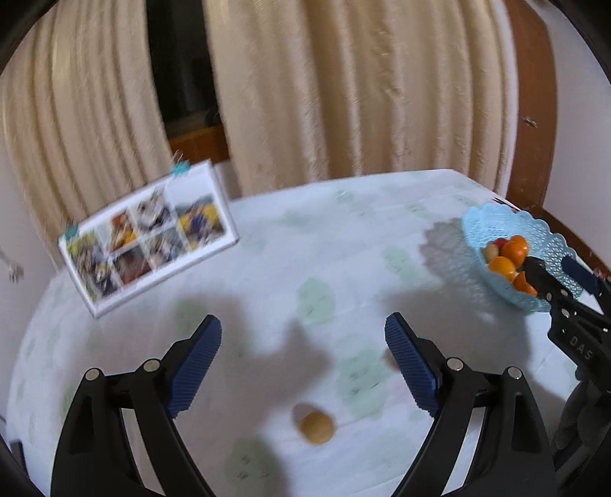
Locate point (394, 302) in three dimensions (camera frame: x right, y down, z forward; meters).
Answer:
(0.102, 0.057, 0.246)

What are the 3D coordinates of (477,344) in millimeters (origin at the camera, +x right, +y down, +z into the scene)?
(181, 95, 180)

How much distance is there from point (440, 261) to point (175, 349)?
0.317 m

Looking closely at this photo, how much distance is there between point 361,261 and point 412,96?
0.727 m

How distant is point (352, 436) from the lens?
0.467ft

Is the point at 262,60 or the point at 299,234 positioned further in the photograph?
the point at 262,60

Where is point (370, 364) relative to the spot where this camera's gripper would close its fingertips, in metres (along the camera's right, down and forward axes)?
(0.063, 0.069, 0.063)

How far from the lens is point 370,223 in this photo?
37.6cm

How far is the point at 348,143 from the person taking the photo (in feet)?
2.015

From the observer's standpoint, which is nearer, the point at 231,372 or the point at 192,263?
the point at 231,372

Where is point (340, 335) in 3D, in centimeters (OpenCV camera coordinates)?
(3.8, 8.4, 22.5)

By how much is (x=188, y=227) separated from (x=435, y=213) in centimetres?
42.4

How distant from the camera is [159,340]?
9.29 inches

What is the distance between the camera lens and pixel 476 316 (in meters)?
0.205

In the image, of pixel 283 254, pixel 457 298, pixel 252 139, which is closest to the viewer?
pixel 457 298

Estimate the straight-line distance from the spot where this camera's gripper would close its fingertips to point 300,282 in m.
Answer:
0.161

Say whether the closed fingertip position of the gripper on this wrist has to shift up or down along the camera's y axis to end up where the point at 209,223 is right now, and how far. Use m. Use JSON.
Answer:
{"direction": "up", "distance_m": 0.080}

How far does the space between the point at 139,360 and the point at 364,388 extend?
254mm

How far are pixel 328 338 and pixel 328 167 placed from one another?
25.19 inches

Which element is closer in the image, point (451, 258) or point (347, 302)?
point (347, 302)

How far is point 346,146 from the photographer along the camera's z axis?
0.626 metres

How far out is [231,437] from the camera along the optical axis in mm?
147

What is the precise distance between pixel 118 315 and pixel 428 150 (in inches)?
40.09

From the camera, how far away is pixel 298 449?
139 mm

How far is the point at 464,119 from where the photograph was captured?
0.636m

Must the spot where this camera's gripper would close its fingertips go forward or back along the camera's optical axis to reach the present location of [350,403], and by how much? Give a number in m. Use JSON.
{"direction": "forward", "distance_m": 0.036}

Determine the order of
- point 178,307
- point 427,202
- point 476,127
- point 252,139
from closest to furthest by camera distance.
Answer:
point 178,307 → point 427,202 → point 252,139 → point 476,127
